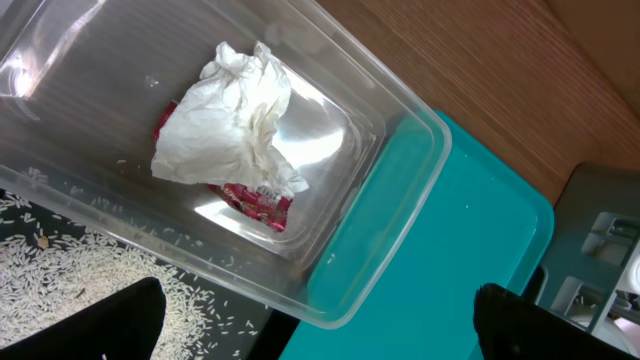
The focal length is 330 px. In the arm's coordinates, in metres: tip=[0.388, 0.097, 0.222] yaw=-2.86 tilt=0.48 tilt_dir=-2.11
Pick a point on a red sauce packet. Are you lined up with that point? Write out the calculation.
Red sauce packet: at (258, 204)
Where the gripper would land: (241, 192)
Gap right in the picture ≈ 0.014 m
Gap up in the picture ≈ -0.011 m
Picture right, in the arm's axes = (cos(yaw), sin(yaw)) = (cos(-2.86), sin(-2.86)) = (-0.961, -0.278)
Picture up, in the arm's axes = (-sin(yaw), cos(yaw)) = (0.278, -0.961)
Move = gap right · picture right + gap up · picture up = 0.014 · (-0.961, -0.278) + (-0.011) · (0.278, -0.961) = (-0.017, 0.007) m
New position = tip + move = (0.388, 0.097) + (-0.017, 0.007) = (0.371, 0.104) m
Distance to move = √((-0.017)² + 0.007²) = 0.018 m
Lined up (within 0.02 m)? 0.018 < 0.02, so yes
